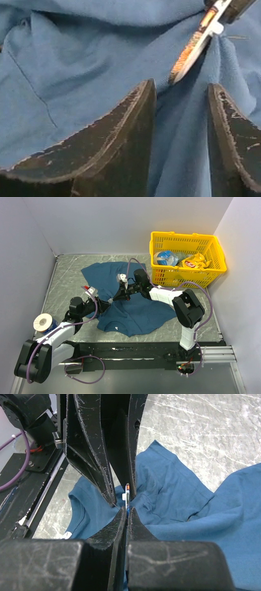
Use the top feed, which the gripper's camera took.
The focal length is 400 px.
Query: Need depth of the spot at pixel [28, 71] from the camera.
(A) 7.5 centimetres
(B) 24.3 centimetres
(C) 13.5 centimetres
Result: (B) 24.3 centimetres
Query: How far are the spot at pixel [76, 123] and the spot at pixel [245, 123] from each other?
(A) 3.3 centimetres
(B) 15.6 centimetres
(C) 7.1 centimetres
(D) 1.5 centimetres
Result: (B) 15.6 centimetres
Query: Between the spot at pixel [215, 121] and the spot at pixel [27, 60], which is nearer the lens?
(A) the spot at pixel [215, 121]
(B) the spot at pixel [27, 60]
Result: (A) the spot at pixel [215, 121]
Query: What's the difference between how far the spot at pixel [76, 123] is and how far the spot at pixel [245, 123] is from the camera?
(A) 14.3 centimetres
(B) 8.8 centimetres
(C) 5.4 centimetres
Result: (A) 14.3 centimetres
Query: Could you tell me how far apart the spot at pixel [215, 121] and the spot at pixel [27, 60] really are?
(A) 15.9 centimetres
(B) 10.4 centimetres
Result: (A) 15.9 centimetres
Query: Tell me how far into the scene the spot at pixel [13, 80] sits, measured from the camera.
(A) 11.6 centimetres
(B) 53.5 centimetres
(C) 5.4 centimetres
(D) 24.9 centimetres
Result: (D) 24.9 centimetres
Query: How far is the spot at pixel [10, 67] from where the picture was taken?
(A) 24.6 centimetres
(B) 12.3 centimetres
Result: (A) 24.6 centimetres
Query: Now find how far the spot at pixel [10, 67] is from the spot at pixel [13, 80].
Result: 0.8 centimetres
